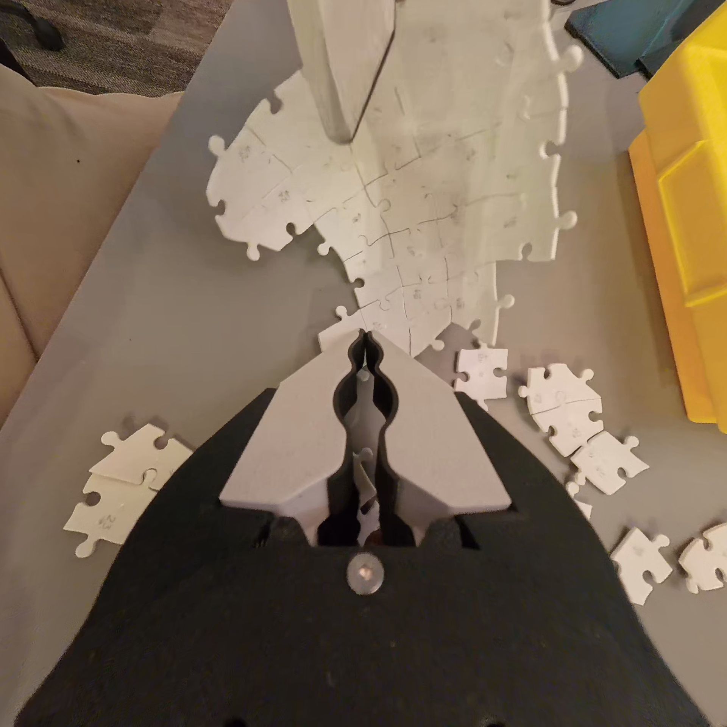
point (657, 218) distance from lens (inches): 7.2
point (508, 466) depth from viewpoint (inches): 2.8
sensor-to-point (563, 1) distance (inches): 9.8
